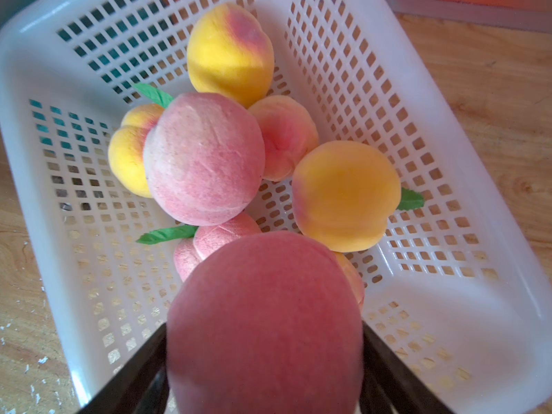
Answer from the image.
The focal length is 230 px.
### how far away is the spot at x=193, y=119 from the camera in this shot
A: 21.4 inches B: 10.2 inches C: 2.3 inches D: 4.9 inches
D

### What's the distance from my viewpoint to the spot at x=442, y=165?
A: 2.5 inches B: 1.6 inches C: 5.6 inches D: 3.7 inches
C

### Work out how far the spot at x=350, y=120 is from the camera's viewpoint.
A: 16.3 inches B: 7.9 inches
B

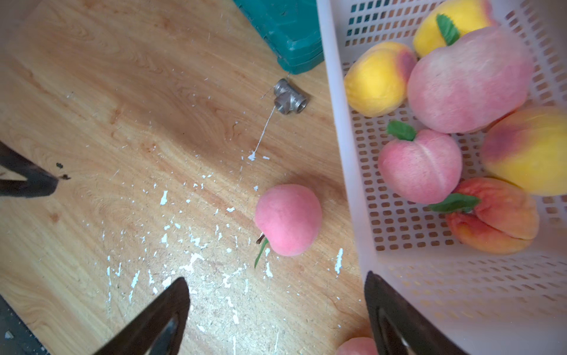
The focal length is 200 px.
### how far away is the spot at x=459, y=90 from the camera in this shot
A: 6.3 inches B: 10.4 inches C: 17.0 inches
A

### What's the distance from my viewpoint to the spot at x=59, y=158?
A: 55.8 inches B: 13.0 inches C: 26.9 inches
B

### Work out how far the spot at x=355, y=168 is from the camera's viewpoint.
A: 6.7 inches B: 11.5 inches
A

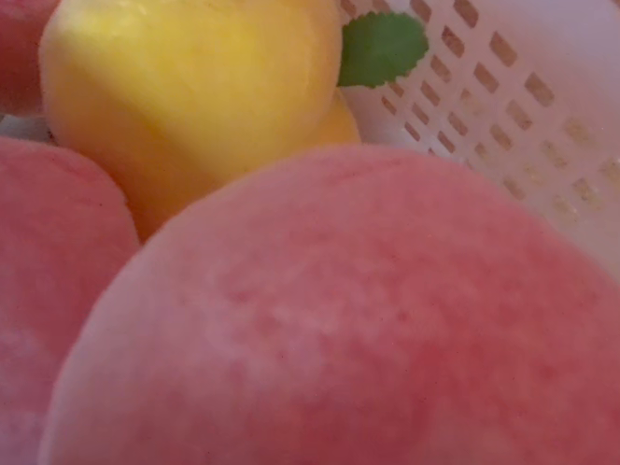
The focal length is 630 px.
### how far away is the spot at x=20, y=410 from the camera in this shot
A: 3.9 inches B: 6.4 inches
A

### What's the distance from my viewpoint to the spot at x=3, y=388?
A: 2.0 inches B: 3.9 inches
B

### Work out how far the spot at x=183, y=231 is from the camera's viewpoint.
A: 1.5 inches B: 3.0 inches
B

